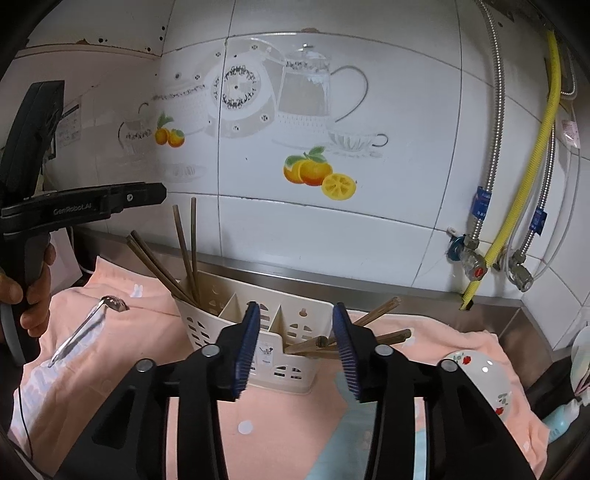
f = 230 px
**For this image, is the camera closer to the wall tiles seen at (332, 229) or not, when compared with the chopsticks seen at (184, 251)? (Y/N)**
N

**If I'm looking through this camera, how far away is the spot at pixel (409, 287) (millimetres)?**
341 millimetres

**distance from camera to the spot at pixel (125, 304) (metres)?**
0.360 metres

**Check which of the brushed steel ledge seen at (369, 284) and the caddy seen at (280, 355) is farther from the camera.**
the brushed steel ledge

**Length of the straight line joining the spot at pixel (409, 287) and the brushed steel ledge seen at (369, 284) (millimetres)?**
74 millimetres

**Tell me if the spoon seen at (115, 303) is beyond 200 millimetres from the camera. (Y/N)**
Y

